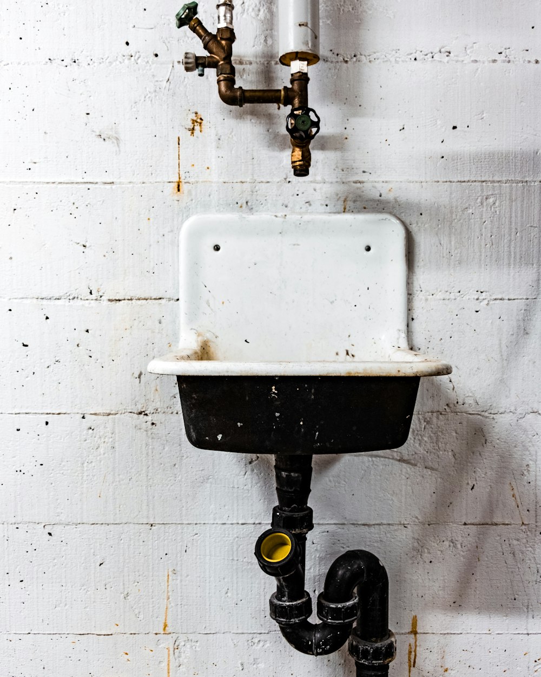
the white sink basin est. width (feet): 1.5
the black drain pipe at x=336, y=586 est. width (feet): 0.6
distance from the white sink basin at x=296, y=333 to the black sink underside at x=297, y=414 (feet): 0.8
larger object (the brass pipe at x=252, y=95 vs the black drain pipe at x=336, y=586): black drain pipe
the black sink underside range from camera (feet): 3.4
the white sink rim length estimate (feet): 1.4
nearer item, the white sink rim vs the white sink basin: white sink rim
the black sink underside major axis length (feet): 1.1
